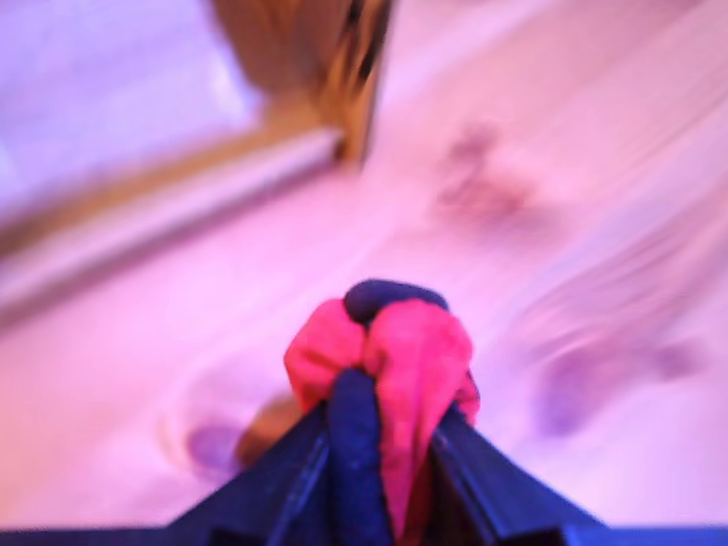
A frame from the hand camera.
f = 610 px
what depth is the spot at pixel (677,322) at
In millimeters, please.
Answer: 250
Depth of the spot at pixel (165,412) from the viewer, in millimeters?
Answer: 206
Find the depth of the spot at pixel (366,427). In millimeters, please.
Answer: 97
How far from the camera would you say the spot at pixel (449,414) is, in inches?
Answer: 4.5
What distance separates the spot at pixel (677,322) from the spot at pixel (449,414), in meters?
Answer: 0.175
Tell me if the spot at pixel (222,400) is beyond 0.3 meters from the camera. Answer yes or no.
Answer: No.
